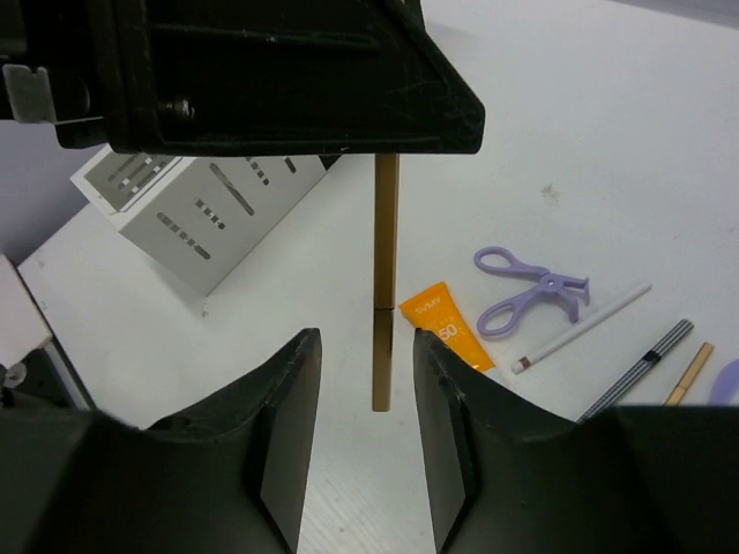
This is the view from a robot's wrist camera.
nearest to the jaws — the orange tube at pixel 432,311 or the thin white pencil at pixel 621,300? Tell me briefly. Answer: Looks like the orange tube.
